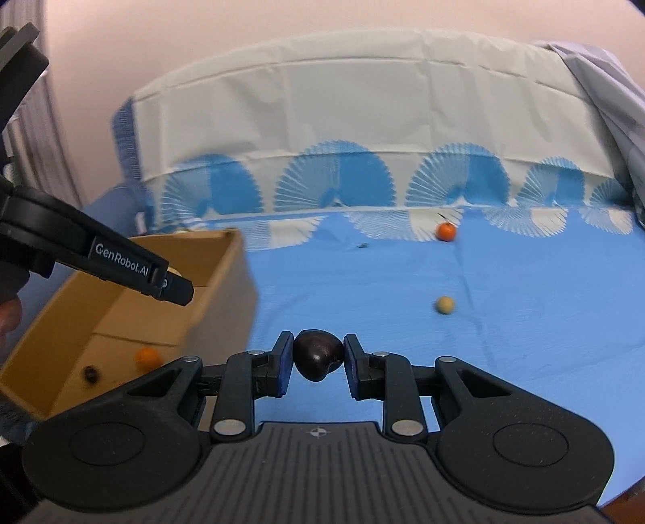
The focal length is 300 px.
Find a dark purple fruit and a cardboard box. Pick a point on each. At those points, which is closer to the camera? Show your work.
Dark purple fruit: at (319, 353), depth ≈ 12.6 cm
Cardboard box: at (95, 323), depth ≈ 40.5 cm
Comparison: 12.6 < 40.5
Answer: dark purple fruit
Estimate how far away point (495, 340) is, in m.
0.346
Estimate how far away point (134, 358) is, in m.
0.362
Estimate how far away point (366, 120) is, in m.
0.587
